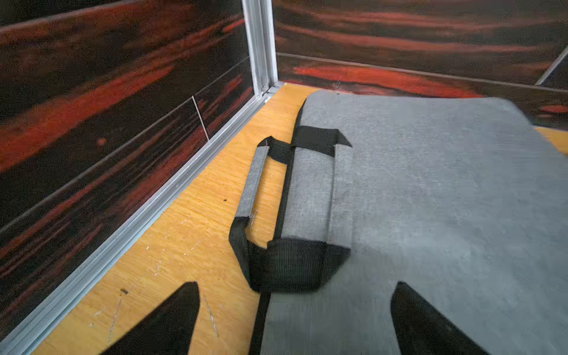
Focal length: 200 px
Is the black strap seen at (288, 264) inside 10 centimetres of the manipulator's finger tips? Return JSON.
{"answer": true}
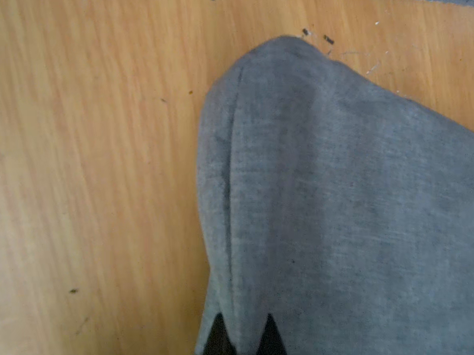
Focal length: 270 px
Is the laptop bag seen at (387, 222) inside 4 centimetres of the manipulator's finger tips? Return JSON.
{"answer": false}
